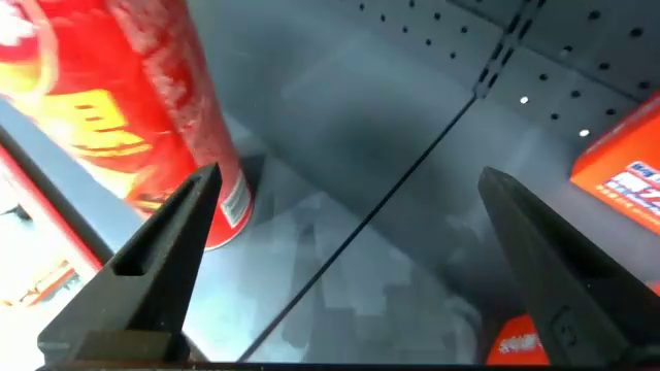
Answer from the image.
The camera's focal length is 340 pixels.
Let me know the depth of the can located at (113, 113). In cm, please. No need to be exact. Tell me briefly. The can located at (113, 113) sits 11 centimetres from the camera.
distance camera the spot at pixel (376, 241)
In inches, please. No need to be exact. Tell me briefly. The distance between the lens and the spot at pixel (376, 241) is 10 inches.
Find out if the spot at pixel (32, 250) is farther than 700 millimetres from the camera Yep
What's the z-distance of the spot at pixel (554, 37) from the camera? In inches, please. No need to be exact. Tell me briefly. From the viewpoint of this photo, the spot at pixel (554, 37) is 10 inches away.
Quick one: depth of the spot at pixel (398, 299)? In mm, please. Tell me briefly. The estimated depth of the spot at pixel (398, 299) from the camera is 222 millimetres.
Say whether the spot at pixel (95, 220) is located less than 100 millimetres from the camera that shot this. Nope
